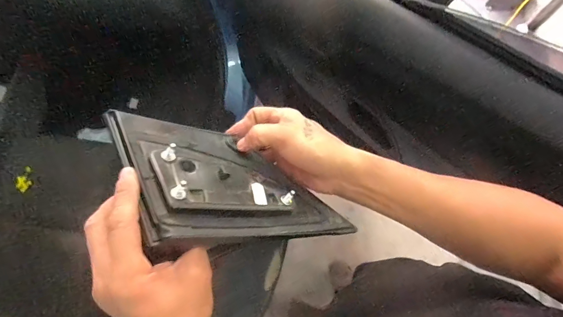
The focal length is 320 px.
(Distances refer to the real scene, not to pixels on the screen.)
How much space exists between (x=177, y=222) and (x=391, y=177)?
0.205 metres

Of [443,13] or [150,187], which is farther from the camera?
[443,13]

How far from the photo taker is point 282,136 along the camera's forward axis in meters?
0.321

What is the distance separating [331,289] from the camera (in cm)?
125.8

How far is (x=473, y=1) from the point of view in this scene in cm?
163.7

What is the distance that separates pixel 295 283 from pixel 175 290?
110.6cm

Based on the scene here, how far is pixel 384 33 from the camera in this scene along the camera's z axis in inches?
21.23

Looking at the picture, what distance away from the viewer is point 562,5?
1356mm

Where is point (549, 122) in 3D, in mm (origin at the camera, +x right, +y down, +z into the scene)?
(354, -48, 422)

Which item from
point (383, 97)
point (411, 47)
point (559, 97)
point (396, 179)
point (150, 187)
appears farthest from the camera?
point (383, 97)

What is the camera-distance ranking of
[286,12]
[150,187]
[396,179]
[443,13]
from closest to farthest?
[150,187]
[396,179]
[443,13]
[286,12]

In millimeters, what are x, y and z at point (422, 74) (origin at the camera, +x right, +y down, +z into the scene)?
(233, -138, 528)

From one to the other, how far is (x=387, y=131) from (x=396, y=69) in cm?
12.1

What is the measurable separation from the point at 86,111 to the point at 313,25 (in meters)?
0.813

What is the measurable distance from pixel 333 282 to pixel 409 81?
94.3 cm

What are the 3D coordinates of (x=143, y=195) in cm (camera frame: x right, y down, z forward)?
(-11.2, 3.0, 25.9)

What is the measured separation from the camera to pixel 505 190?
1.052ft

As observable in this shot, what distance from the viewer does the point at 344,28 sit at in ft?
1.935

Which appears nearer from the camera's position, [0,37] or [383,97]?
[383,97]

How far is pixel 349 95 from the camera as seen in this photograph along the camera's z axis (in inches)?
25.48

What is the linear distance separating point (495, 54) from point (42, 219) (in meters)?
1.223

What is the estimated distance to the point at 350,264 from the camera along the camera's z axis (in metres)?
1.246
